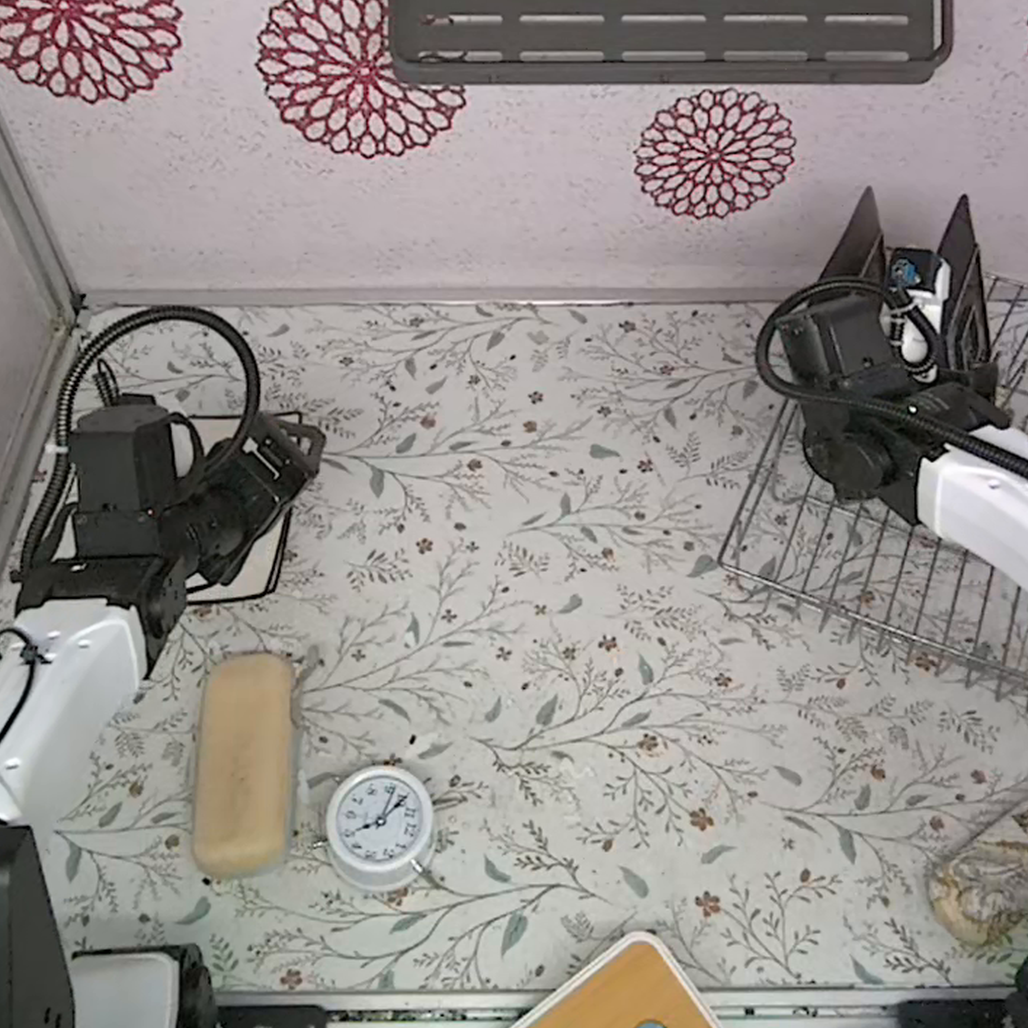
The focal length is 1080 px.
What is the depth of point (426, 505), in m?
1.060
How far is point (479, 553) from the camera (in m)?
1.031
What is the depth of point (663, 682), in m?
0.945
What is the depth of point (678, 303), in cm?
124.0
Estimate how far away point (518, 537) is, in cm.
103.9
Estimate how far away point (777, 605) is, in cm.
98.1
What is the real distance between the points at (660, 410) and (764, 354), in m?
0.377
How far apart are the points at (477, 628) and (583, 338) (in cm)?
37.4
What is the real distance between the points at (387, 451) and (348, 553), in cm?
12.1
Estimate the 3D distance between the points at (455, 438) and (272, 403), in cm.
20.0
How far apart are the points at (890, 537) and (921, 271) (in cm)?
35.0
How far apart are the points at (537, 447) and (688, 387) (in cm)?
18.0
